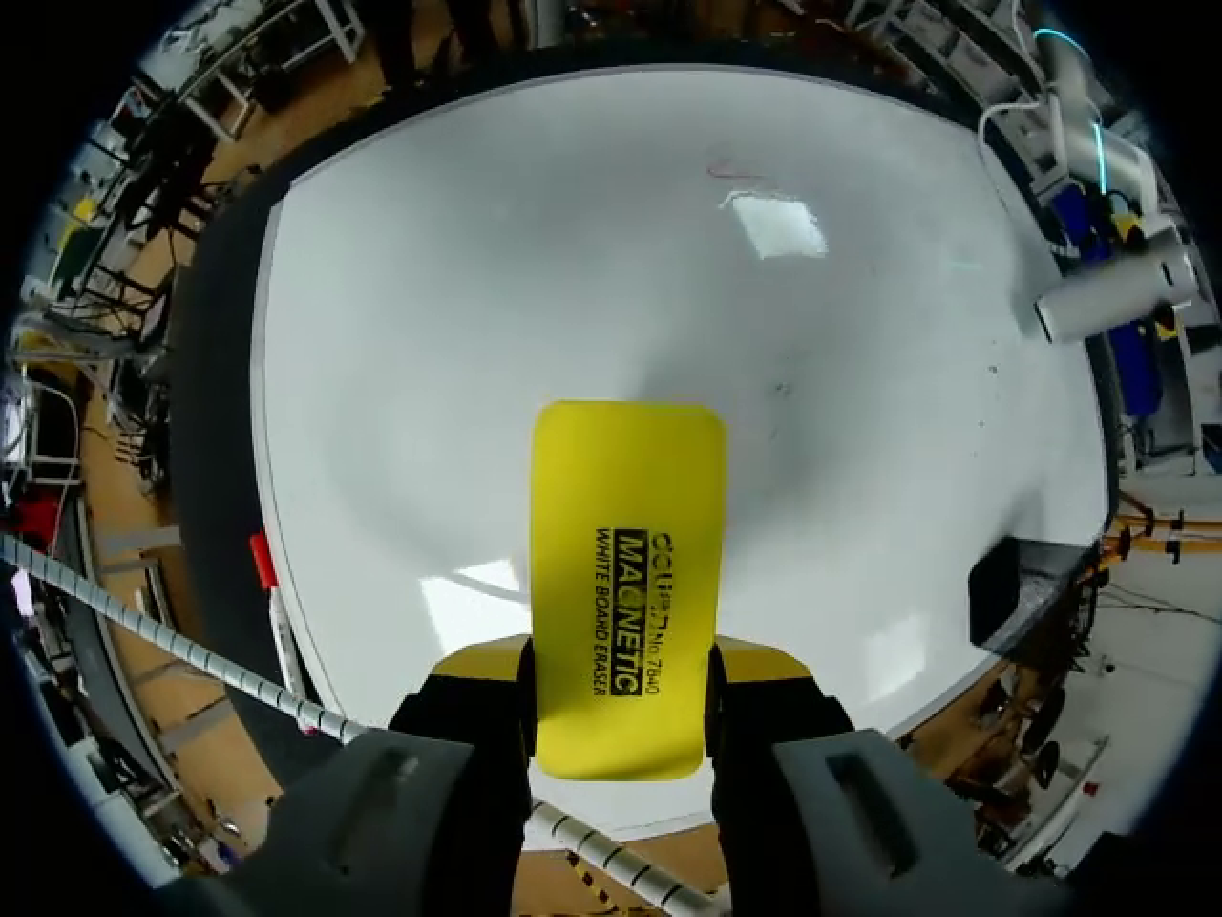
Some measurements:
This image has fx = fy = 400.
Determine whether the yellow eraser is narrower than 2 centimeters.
No
